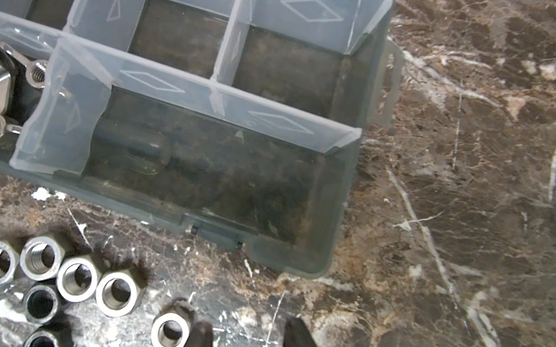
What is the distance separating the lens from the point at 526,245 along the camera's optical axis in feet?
0.674

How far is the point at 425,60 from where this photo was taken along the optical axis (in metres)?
0.212

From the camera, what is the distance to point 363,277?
7.54 inches

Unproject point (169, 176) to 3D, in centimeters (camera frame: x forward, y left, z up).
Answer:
(18.3, 6.9, -0.1)

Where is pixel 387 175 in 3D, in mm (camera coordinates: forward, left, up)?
(200, -69, -1)

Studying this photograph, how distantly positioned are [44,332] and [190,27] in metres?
0.193

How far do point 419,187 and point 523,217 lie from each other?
0.224ft

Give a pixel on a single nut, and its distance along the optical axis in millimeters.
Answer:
(170, 333), 173 millimeters

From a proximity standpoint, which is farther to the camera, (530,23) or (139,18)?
(530,23)

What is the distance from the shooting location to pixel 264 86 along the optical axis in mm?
196

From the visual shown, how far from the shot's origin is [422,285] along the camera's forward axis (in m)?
0.195

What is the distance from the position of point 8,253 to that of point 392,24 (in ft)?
0.935

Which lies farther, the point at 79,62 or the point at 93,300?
the point at 93,300

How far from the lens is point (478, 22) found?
219 mm

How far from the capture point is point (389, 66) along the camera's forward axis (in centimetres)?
20.5

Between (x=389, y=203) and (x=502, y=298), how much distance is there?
0.282 ft

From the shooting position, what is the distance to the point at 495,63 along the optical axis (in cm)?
21.7

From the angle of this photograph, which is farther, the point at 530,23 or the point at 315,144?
the point at 530,23
